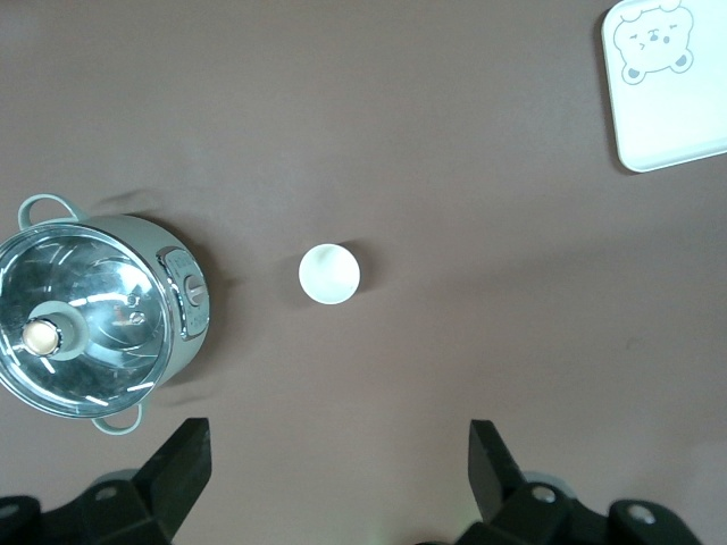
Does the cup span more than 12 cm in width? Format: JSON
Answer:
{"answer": false}
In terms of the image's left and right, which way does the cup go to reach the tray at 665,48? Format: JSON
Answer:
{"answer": "right"}
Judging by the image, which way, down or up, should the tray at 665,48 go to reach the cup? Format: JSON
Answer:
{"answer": "down"}
